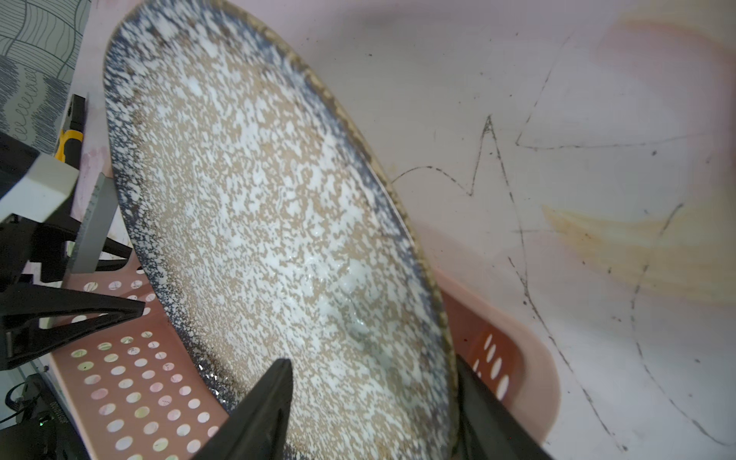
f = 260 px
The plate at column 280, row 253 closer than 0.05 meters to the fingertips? No.
